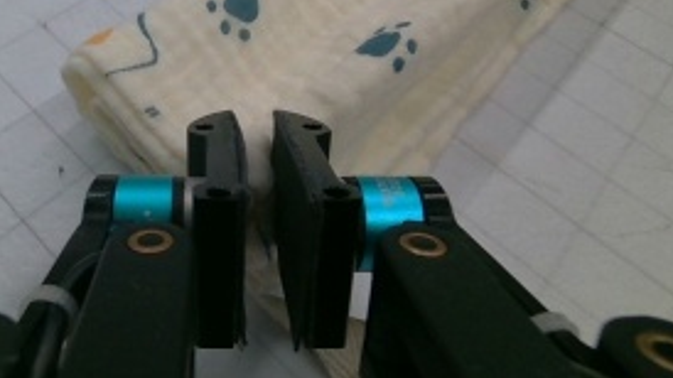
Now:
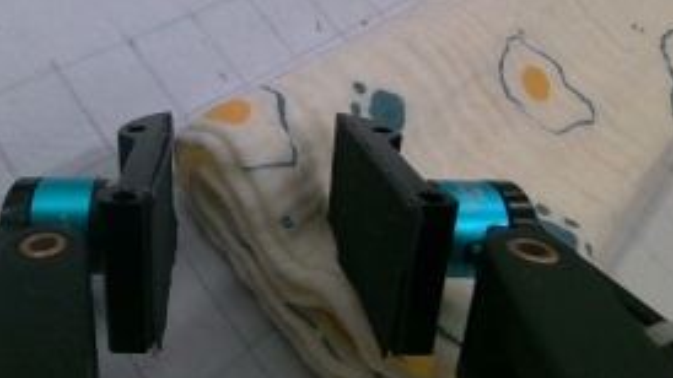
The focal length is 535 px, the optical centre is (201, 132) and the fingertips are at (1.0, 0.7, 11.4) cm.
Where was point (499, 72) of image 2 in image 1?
out of view
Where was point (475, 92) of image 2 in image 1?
out of view
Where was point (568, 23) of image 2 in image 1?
out of view
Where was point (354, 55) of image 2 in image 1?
out of view
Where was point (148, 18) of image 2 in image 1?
[58, 4]
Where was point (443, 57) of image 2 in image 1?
out of view
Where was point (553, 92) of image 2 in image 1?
out of view
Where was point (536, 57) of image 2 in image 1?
out of view
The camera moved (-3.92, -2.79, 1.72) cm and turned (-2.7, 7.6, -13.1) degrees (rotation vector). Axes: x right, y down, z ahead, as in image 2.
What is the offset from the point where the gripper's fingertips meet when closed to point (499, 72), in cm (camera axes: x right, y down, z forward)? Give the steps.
Same point in image 1: out of view, so can't triangulate
Estimated depth ≈ 13.9 cm
Right of the camera = (x − centre x) × depth ÷ focal length = (499 − 201) × 13.9 ÷ 535 = 7.7 cm
Down from the camera = (y − centre y) × depth ÷ focal length = (72 − 132) × 13.9 ÷ 535 = -1.6 cm
Offset = (right, down, depth) − fingertips = (7.7, -1.6, 13.9) − (1.0, 0.7, 11.4) = (6.7, -2.3, 2.5) cm
Would the fingertips close on that exact spot? no
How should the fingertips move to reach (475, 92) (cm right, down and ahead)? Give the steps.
Same point in image 1: out of view, so can't triangulate
Estimated depth ≈ 13.0 cm
Right of the camera = (x − centre x) × depth ÷ focal length = (475 − 201) × 13.0 ÷ 535 = 6.7 cm
Down from the camera = (y − centre y) × depth ÷ focal length = (92 − 132) × 13.0 ÷ 535 = -1.0 cm
Offset = (right, down, depth) − fingertips = (6.7, -1.0, 13.0) − (1.0, 0.7, 11.4) = (5.7, -1.7, 1.6) cm
Would the fingertips close on that exact spot? no
